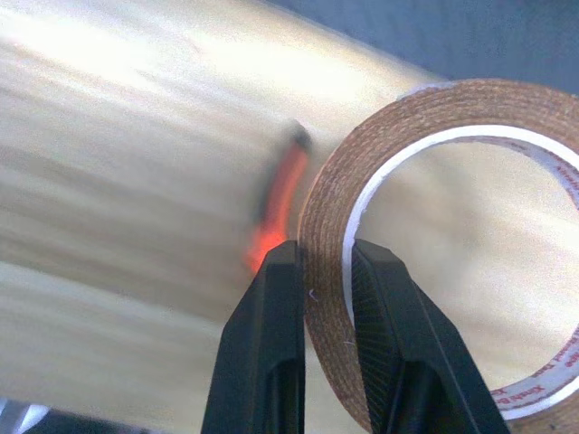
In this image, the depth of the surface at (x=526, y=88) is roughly 9.6 centimetres.
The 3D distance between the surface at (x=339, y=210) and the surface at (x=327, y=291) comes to 2.2 centimetres.
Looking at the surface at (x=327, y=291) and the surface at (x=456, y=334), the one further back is the surface at (x=327, y=291).
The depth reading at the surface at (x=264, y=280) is 7.5 centimetres.
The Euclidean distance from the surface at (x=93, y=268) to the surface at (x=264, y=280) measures 11.3 centimetres.
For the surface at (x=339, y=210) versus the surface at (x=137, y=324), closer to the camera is the surface at (x=339, y=210).
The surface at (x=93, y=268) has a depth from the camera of 15.5 centimetres.
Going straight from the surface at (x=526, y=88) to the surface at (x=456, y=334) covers 7.3 centimetres.
